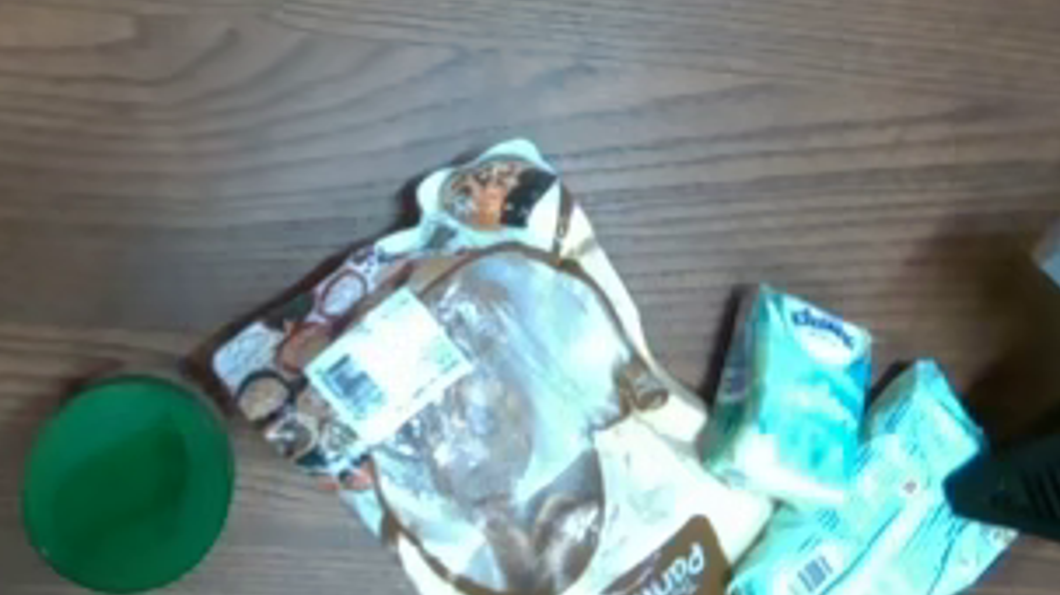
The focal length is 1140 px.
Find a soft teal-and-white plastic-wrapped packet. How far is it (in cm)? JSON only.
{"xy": [781, 435], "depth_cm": 42.4}
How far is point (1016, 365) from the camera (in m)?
0.487
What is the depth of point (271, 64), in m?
0.456
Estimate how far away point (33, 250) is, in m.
0.438
